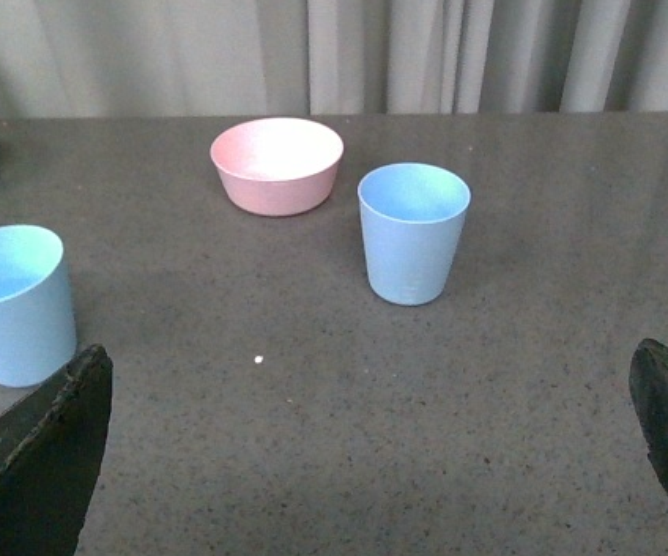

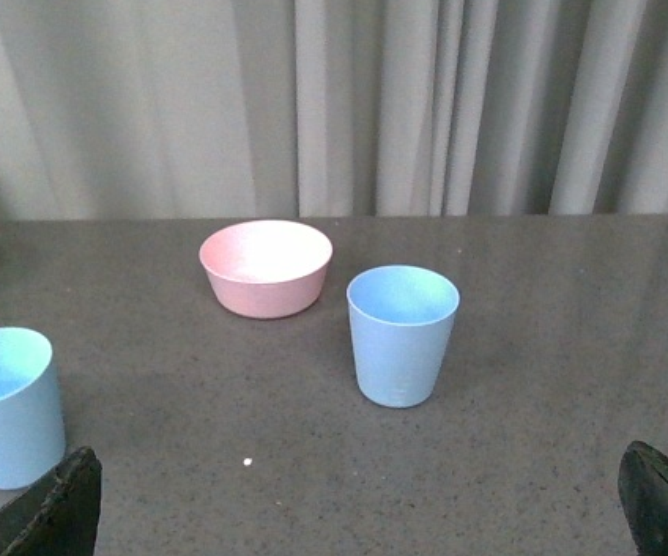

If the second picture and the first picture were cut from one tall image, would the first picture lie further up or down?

Down

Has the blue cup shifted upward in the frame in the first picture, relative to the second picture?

Yes

